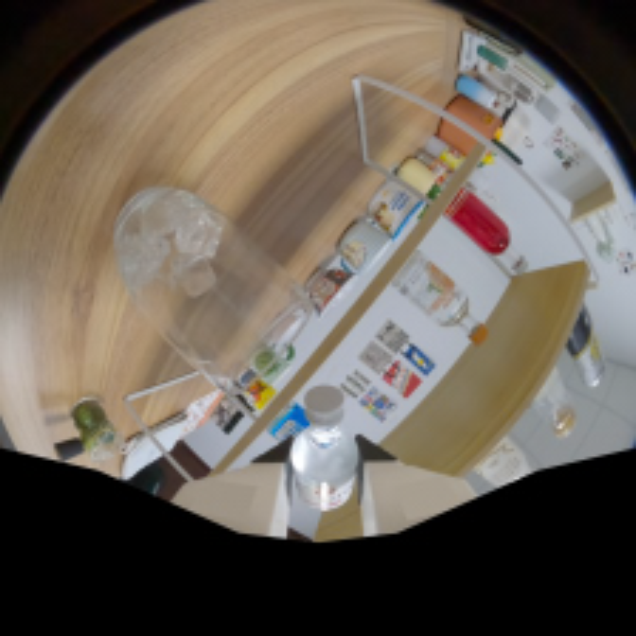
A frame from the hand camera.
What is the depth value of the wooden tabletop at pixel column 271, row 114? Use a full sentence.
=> Relative to the camera, the wooden tabletop at pixel column 271, row 114 sits at a depth of 15.0 centimeters.
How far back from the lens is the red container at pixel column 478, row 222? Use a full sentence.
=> From where the picture was taken, the red container at pixel column 478, row 222 is about 17.3 centimeters away.
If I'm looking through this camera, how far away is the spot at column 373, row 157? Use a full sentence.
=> Looking through the camera, the spot at column 373, row 157 is about 36.6 centimeters away.
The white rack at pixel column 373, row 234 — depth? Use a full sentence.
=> Looking through the camera, the white rack at pixel column 373, row 234 is about 54.6 centimeters away.
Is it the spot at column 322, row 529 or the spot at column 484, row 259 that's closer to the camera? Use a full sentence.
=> Of the spot at column 322, row 529 and the spot at column 484, row 259, the camera is closer to the spot at column 322, row 529.
